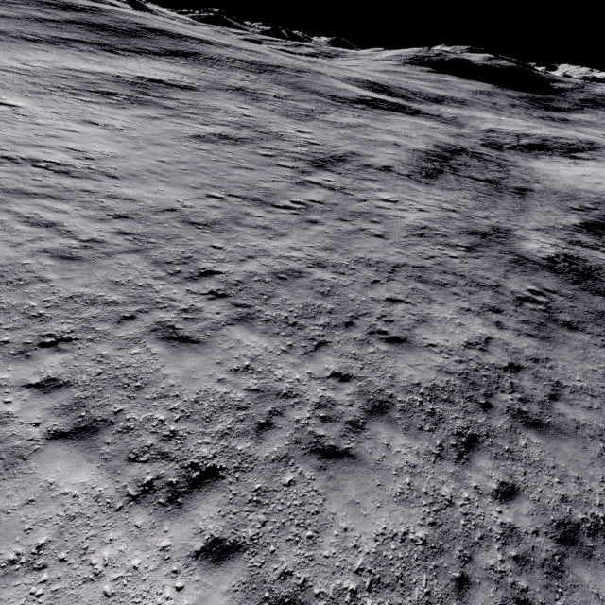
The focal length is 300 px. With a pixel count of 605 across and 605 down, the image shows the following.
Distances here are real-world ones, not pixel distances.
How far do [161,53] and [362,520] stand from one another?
59.8m

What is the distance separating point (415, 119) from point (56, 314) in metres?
47.9

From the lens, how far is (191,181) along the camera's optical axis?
14344mm

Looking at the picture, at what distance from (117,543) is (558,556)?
298 inches

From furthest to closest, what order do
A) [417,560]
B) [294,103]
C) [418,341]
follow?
[294,103]
[418,341]
[417,560]

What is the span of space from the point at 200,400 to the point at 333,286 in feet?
18.8

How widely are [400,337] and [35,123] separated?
2096 centimetres

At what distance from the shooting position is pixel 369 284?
10.9m

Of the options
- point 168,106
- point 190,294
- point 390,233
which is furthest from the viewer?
point 168,106

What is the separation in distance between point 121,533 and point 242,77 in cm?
5026

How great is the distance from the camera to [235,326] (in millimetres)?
7910

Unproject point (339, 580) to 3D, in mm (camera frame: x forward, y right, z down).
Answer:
(4570, 564, 4206)

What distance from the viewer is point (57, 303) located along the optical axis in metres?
6.96

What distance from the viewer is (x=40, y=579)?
12.3 ft

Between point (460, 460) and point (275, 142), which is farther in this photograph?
point (275, 142)

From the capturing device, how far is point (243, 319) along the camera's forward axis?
819 centimetres

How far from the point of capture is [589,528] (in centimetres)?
612

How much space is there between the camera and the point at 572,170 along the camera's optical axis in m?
32.7

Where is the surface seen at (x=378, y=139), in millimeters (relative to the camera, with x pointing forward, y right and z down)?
(28578, 7189, -15405)

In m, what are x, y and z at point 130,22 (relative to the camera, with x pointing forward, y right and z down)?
(56.12, -31.83, -52.00)

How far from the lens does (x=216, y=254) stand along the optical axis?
33.3ft

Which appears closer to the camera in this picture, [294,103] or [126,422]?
[126,422]

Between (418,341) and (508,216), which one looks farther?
(508,216)
